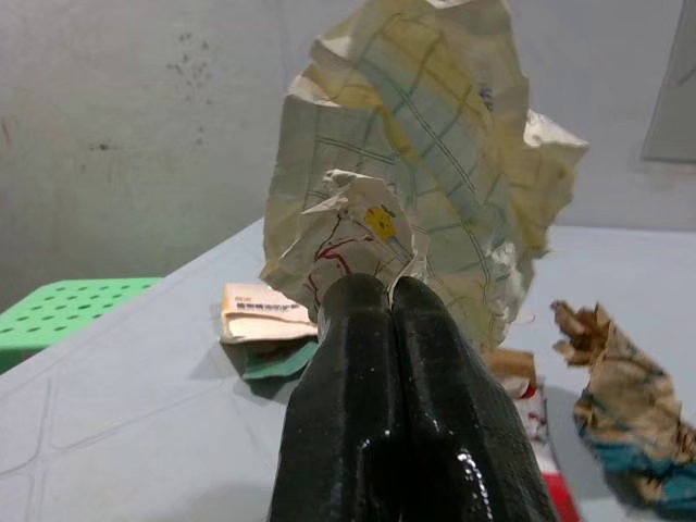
[INFO] closest between the spot at pixel (x=166, y=484) and the spot at pixel (x=113, y=32): spot at pixel (x=166, y=484)
[INFO] closest between the spot at pixel (x=166, y=42) and the green scrap at (x=263, y=327): green scrap at (x=263, y=327)
[INFO] closest between the spot at pixel (x=423, y=88) and the spot at pixel (x=607, y=461): spot at pixel (x=423, y=88)
